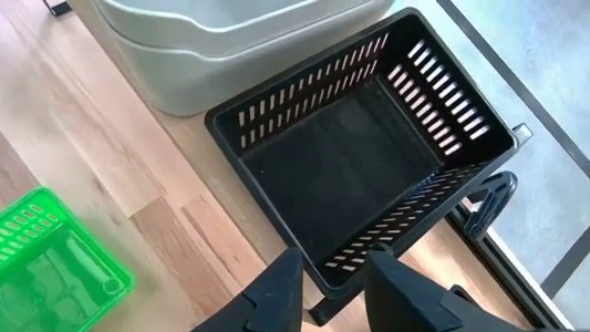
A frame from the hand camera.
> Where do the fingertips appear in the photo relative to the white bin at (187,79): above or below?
Below
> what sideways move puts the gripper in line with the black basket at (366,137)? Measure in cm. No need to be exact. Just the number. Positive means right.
4
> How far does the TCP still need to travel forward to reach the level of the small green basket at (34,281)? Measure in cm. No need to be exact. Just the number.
18
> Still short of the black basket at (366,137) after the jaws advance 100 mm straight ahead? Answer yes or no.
Yes
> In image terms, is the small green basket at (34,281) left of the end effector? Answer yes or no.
Yes
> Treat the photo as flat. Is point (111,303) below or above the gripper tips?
Below
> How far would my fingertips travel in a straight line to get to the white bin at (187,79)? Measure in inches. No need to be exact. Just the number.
5
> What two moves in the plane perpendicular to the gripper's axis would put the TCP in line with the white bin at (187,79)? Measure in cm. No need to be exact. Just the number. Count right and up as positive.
(-7, 5)
